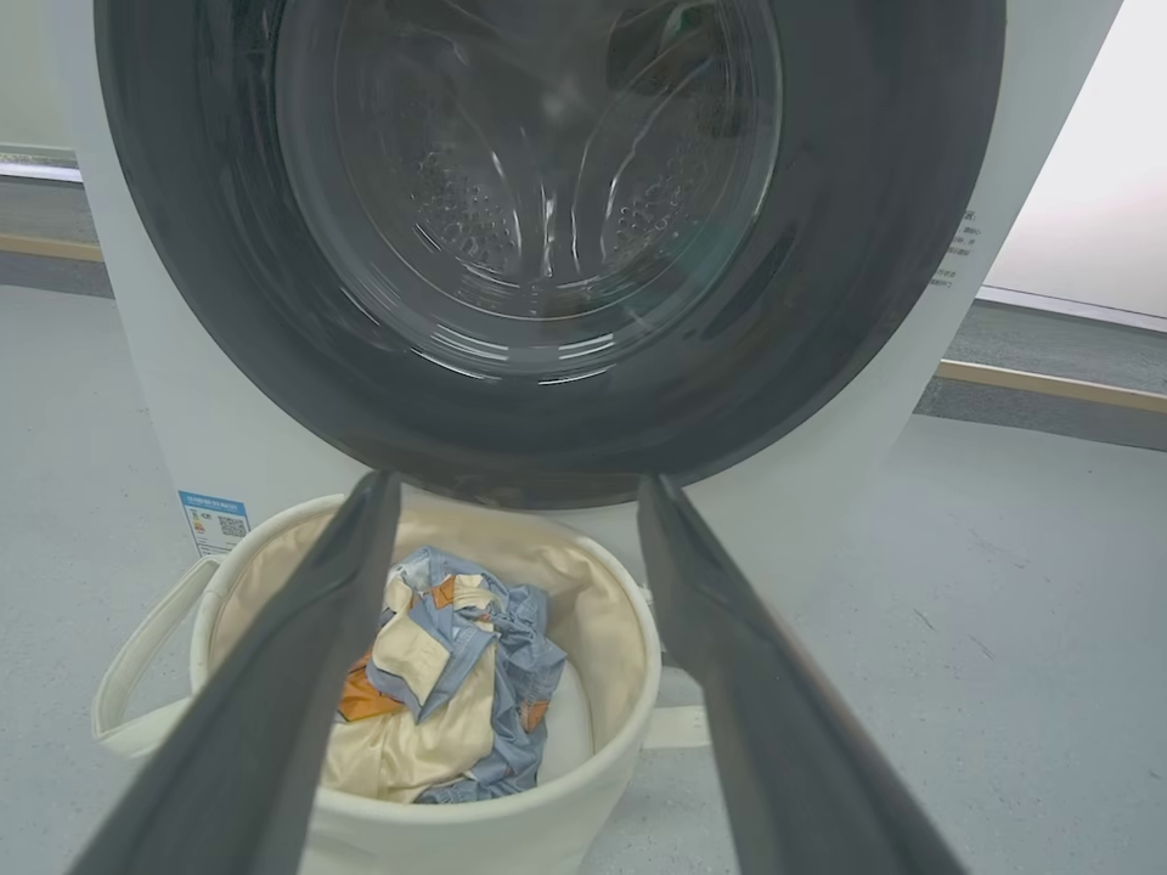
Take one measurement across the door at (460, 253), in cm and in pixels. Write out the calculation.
Real span ≈ 46.4 cm
Opposite edges: (159, 253), (945, 253)
Apparent span = 945 - 159 = 786 px
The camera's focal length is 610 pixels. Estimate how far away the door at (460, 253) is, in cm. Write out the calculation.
Distance = focal length × real span / apparent span = 610 × 46.4 / 786 = 36.0 cm
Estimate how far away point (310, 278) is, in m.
0.418
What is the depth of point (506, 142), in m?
0.397
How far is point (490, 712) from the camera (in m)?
0.389
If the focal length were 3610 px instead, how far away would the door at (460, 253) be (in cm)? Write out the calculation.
Distance = focal length × real span / apparent span = 3610 × 46.4 / 786 = 213.1 cm
